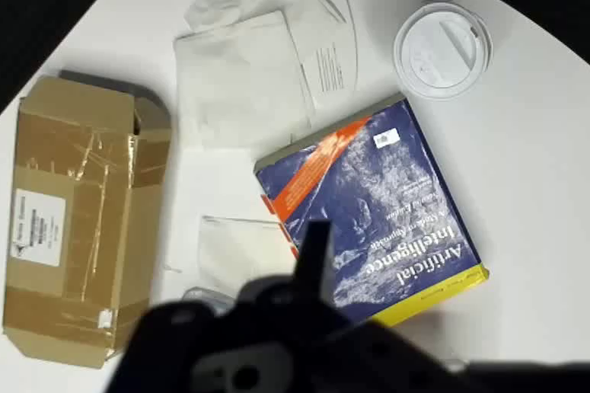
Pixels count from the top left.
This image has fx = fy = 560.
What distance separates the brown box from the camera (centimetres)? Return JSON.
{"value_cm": 54.9}
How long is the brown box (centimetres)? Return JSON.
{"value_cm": 30.7}
